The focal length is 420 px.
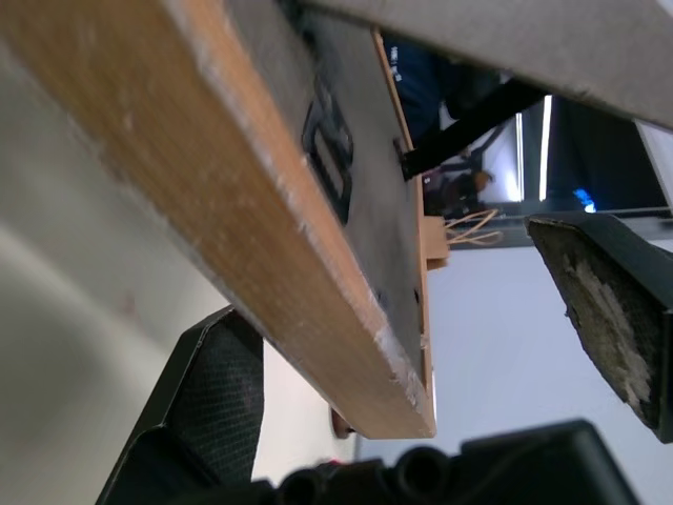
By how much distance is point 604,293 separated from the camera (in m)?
0.073

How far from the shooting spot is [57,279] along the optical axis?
129 millimetres

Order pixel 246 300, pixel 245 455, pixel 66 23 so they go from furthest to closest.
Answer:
pixel 245 455 > pixel 246 300 > pixel 66 23

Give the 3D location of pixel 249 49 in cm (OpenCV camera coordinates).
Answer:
(-1.5, -3.6, 7.4)

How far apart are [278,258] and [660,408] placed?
6.5 cm

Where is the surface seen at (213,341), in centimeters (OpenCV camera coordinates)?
(-2.4, 1.8, 8.4)

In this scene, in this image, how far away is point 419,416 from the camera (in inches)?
3.36

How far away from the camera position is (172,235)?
0.054 metres

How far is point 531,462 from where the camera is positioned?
0.043 m

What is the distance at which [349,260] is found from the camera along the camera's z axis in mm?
64

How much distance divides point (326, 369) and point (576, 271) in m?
0.053

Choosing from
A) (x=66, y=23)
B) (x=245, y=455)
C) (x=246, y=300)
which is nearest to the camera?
(x=66, y=23)

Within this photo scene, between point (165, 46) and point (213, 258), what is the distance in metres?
0.027

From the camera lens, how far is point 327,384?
0.076 m

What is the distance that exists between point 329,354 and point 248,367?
0.031 meters

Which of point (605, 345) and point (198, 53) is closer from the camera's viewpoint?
point (198, 53)

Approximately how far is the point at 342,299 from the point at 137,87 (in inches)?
1.47

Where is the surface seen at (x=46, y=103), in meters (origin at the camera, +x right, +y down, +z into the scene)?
(-0.030, -0.016, 0.043)

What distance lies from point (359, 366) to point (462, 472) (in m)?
0.028

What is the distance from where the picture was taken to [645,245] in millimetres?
72

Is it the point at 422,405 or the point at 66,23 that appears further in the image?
the point at 422,405

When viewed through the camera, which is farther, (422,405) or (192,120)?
(422,405)

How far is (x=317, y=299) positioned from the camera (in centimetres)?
6.1
